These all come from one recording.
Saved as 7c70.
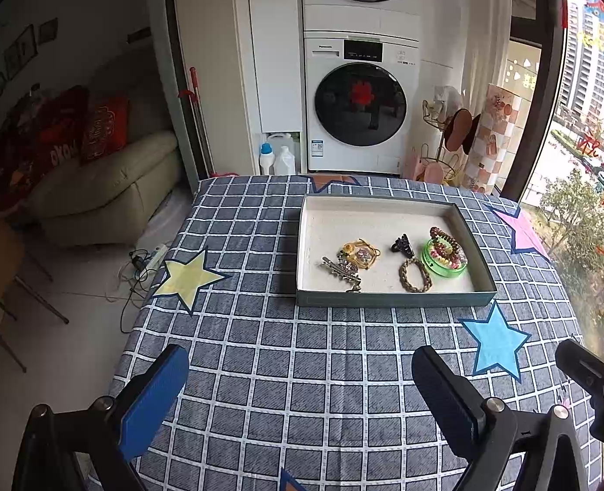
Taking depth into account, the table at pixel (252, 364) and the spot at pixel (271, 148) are 53 in apart.
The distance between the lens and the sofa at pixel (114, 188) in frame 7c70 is 35 in.
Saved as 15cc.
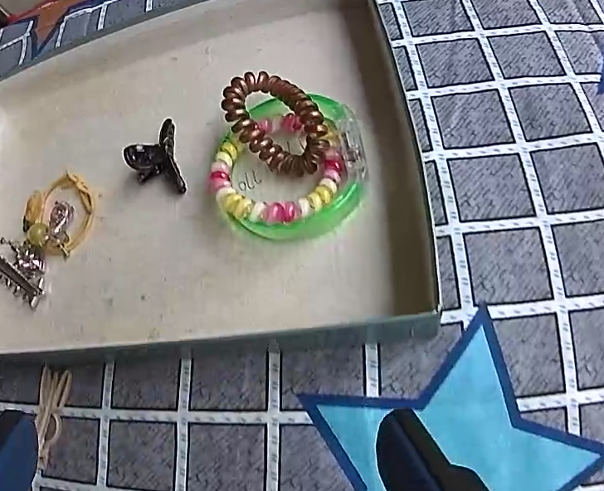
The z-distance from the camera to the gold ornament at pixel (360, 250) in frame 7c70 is 16 in.
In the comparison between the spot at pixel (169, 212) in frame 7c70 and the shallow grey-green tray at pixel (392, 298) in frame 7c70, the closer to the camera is the shallow grey-green tray at pixel (392, 298) in frame 7c70.
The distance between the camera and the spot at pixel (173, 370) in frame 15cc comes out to 9 in.
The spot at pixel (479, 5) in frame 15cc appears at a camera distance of 11 in.
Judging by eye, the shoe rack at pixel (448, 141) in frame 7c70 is 45 in from the camera.
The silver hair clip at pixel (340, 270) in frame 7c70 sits 15 in from the camera.
